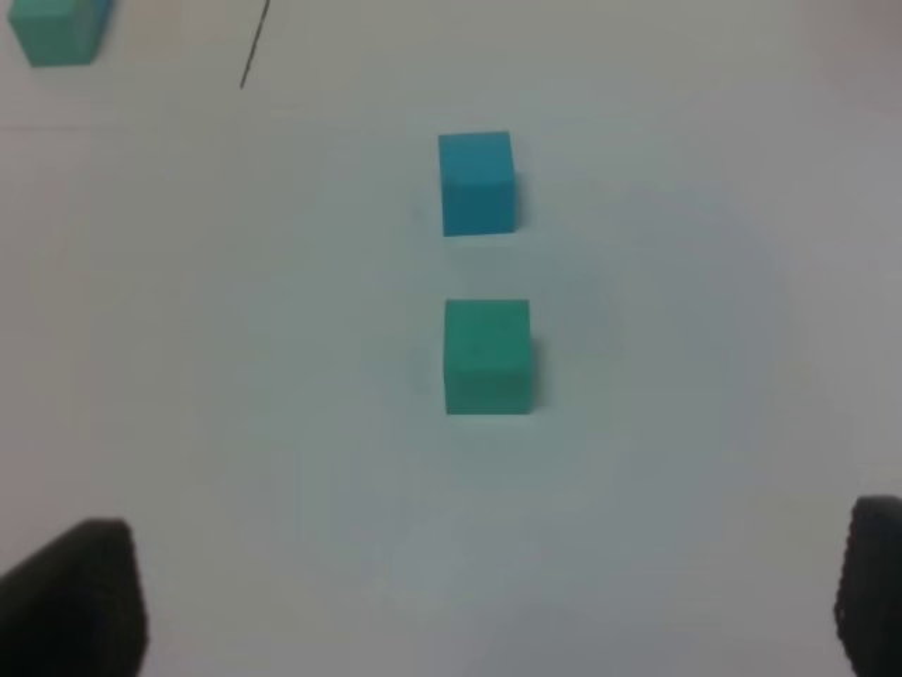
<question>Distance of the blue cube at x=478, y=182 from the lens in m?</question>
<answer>0.456 m</answer>
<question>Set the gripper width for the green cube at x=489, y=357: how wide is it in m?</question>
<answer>0.040 m</answer>
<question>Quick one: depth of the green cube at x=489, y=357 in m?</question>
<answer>0.389 m</answer>
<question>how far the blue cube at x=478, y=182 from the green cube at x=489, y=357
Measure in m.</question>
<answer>0.113 m</answer>
